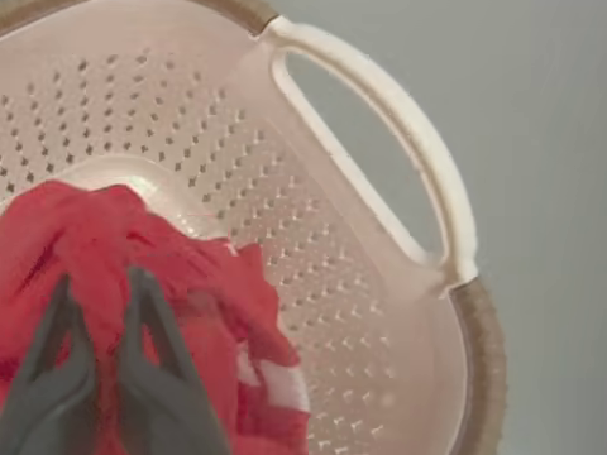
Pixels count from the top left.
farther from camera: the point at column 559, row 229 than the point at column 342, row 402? Yes
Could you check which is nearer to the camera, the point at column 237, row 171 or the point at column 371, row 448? The point at column 371, row 448
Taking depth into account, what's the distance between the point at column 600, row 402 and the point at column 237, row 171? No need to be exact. 27 centimeters
